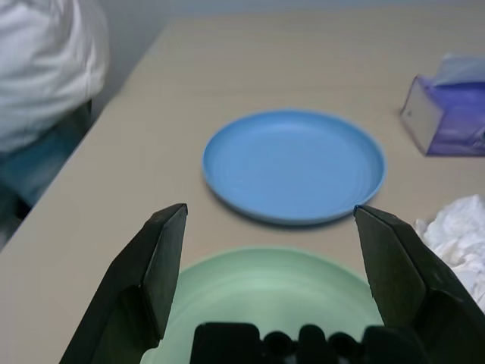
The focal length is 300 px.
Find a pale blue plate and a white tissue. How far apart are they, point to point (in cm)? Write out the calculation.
Pale blue plate: pixel (286, 167), depth ≈ 33.7 cm
White tissue: pixel (457, 68), depth ≈ 31.1 cm
Gap in the image plane ≈ 20.4 cm
Depth gap = 33.7 - 31.1 = 2.6 cm
Straight-line distance = √(gap in the image plane² + depth gap²) = √(20.4² + 2.6²) = 20.6 cm
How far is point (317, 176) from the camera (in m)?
0.321
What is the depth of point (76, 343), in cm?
6.1
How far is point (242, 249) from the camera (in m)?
0.241
